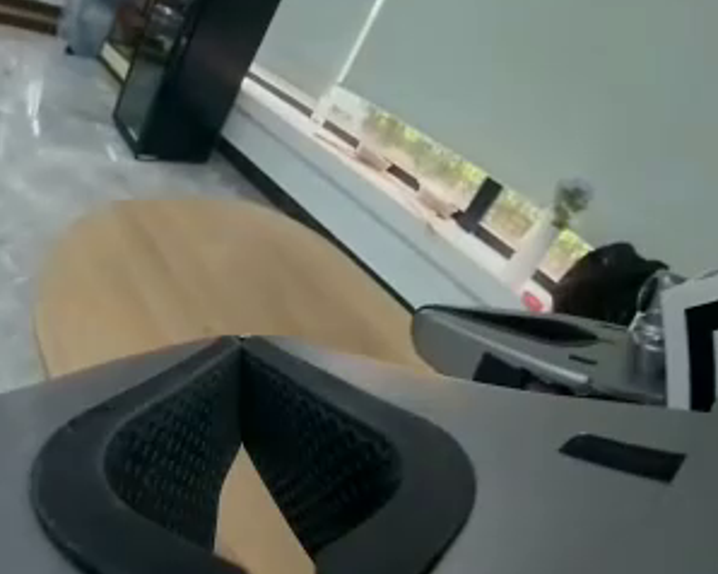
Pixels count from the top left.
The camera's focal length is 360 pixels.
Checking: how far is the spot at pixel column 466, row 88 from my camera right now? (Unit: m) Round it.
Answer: 1.34 m
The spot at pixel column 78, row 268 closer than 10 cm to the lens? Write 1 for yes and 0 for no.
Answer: 0
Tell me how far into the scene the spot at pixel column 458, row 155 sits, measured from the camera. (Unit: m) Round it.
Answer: 1.42 m
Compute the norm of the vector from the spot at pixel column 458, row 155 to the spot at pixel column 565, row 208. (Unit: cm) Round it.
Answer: 45 cm
